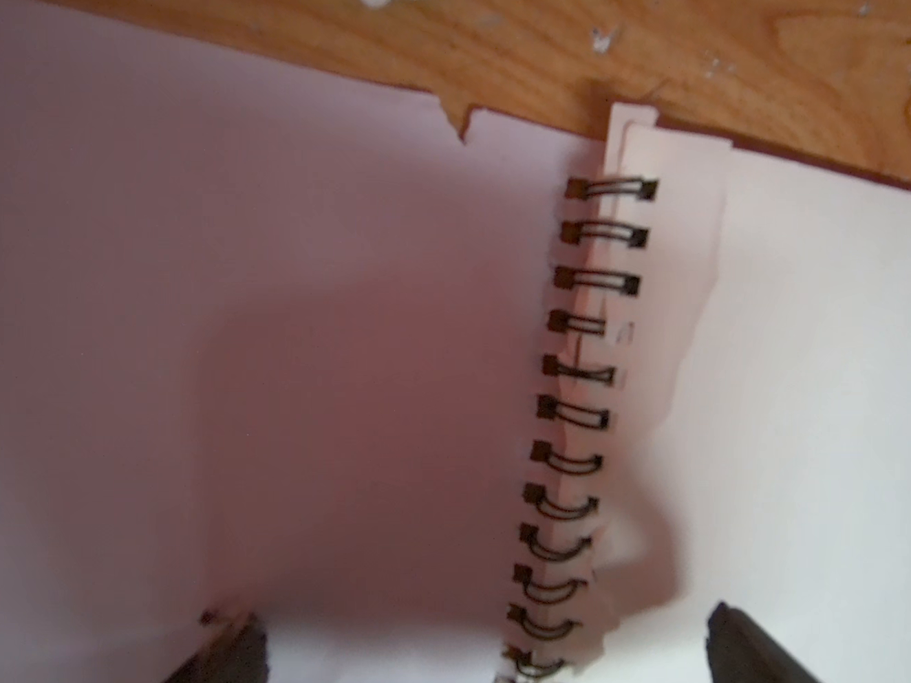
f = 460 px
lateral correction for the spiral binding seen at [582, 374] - Right
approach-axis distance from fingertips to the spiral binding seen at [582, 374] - 2.3cm
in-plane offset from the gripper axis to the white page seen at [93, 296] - Left 6.7cm; up 6.3cm
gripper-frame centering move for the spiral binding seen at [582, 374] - Right 2.3cm; up 4.5cm
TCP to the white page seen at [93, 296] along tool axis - 1.7cm
